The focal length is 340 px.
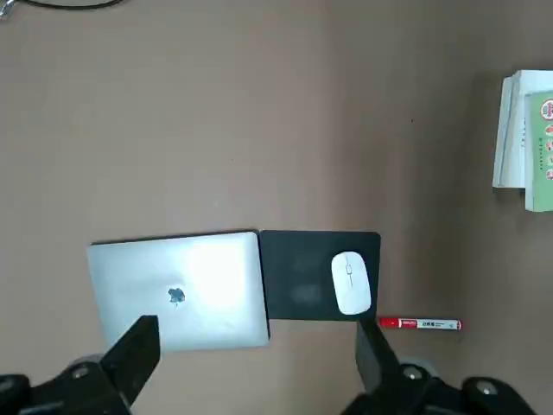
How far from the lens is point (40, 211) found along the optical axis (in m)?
0.590

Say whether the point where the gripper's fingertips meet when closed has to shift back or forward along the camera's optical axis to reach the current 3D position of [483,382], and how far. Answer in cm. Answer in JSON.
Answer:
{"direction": "back", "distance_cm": 6.5}

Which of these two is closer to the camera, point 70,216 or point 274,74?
point 274,74

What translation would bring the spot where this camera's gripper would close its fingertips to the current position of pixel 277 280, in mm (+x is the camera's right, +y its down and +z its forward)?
(8, 70, 436)

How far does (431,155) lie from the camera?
549 millimetres

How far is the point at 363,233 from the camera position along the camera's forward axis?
0.572 m

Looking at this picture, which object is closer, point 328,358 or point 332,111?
point 332,111

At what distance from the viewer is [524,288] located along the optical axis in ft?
1.895

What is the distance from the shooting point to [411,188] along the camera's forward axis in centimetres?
55.9

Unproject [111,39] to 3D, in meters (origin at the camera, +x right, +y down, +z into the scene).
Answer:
(-0.272, -0.281, 0.540)

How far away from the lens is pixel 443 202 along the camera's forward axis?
0.560m

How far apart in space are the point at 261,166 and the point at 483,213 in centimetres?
38.2

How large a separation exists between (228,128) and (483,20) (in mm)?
432

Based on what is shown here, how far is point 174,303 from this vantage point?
600 millimetres

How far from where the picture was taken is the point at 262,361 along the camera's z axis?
620mm

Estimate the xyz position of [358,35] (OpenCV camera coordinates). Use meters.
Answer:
(0.126, -0.278, 0.525)

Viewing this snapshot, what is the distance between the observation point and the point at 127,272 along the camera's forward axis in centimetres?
59.5

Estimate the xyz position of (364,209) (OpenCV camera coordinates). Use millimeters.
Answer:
(146, -5, 568)

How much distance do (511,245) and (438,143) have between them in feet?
0.714

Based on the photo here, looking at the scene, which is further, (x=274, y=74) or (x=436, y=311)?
(x=436, y=311)

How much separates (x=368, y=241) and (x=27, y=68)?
0.641m

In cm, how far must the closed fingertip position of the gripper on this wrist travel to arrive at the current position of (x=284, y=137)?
43.5

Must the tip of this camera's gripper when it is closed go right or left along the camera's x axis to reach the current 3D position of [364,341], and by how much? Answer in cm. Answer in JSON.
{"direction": "right", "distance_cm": 4.0}

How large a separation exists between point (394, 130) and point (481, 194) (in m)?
0.183
